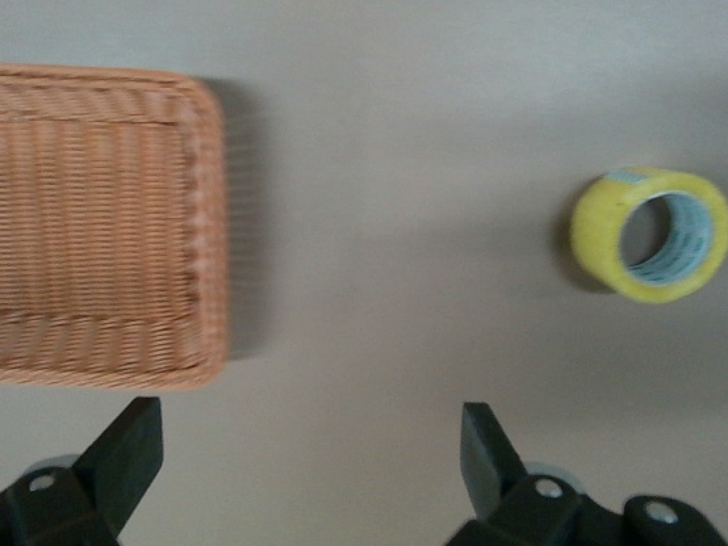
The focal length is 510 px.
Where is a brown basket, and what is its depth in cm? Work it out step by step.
Pixel: (72, 204)
Edge pixels: (73, 68), (73, 383)
Span in pixels = 383 - 68 = 315 px
Actual span ≈ 24.2 cm
Depth = focal length · actual span / span in pixels = 510 · 24.2 / 315 = 39.2 cm
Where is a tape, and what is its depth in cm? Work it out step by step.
Pixel: (695, 250)
Edge pixels: (640, 300), (661, 170)
Span in pixels = √((661 - 640)² + (300 - 170)²) = 132 px
Actual span ≈ 10.7 cm
Depth = focal length · actual span / span in pixels = 510 · 10.7 / 132 = 41.3 cm
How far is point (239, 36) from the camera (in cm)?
40.0
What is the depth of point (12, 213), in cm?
42.6
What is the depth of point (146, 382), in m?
0.408
